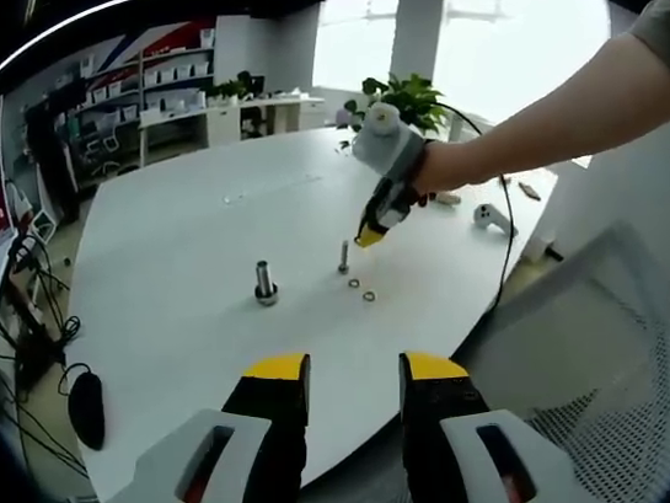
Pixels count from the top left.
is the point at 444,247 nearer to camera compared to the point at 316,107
Yes

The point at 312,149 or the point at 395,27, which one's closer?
The point at 312,149

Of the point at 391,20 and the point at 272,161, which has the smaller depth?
The point at 272,161

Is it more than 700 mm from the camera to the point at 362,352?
No

